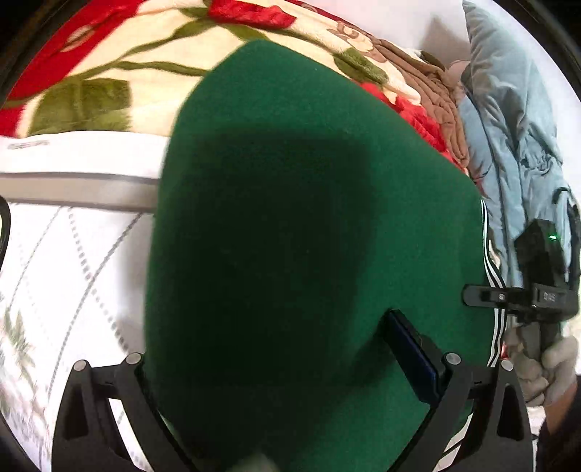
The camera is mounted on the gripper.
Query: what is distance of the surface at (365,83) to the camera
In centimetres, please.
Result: Approx. 26.4 cm.
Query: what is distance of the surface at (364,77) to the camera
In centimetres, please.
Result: Approx. 27.1 cm.
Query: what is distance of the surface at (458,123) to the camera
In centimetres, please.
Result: Approx. 33.0 cm.
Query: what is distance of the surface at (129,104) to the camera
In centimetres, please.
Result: Approx. 11.6 cm.
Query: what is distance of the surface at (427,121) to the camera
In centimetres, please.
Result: Approx. 32.8 cm.
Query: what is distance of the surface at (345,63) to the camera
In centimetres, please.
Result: Approx. 25.5 cm.
